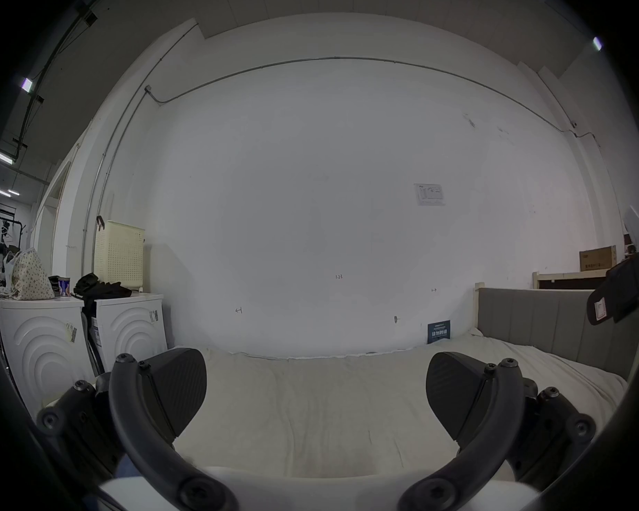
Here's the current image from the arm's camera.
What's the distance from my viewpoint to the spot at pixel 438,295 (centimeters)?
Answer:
110.8 centimeters
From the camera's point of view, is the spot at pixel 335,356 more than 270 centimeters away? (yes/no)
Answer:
No
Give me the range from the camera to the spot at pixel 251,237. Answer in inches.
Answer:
47.6 inches
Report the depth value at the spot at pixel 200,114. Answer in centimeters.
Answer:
136.8 centimeters
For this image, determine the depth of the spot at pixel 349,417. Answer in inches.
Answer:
18.8 inches
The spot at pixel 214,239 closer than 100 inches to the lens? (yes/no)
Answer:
Yes
